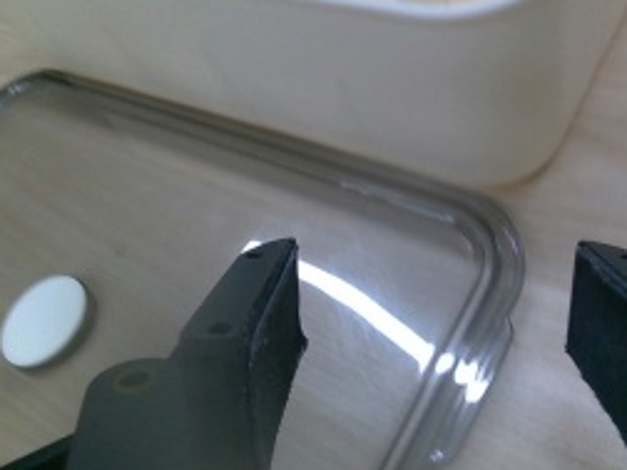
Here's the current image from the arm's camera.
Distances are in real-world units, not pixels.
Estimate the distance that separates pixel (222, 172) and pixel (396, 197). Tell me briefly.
Straight line: 7.6cm.
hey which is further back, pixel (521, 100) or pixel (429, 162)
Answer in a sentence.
My answer is pixel (429, 162).
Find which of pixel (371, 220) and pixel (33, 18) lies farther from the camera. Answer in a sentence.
The more distant is pixel (33, 18).
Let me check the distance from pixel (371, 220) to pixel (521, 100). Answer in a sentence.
I get 6.7cm.
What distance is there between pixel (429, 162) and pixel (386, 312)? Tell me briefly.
Best guess: 5.1cm.
